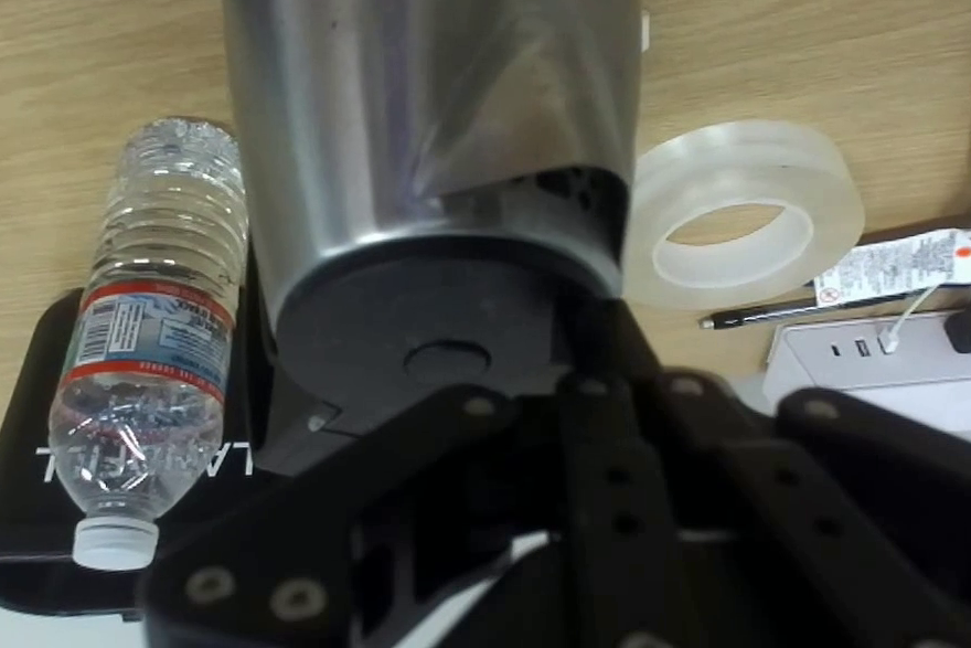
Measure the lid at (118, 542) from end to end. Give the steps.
True size ≈ 2.8 cm
Edges: (74, 540), (155, 545)
Apparent size = √((155 − 74)² + (545 − 540)²) = 81 px
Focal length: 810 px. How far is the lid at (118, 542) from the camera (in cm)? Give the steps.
Depth = focal length × true size / apparent size = 810 × 2.8 / 81 = 28.0 cm
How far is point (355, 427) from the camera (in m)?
0.22
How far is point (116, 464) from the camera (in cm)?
30.5
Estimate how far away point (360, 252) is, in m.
0.17
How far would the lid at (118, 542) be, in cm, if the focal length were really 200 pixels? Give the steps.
Depth = focal length × true size / apparent size = 200 × 2.8 / 81 = 6.9 cm
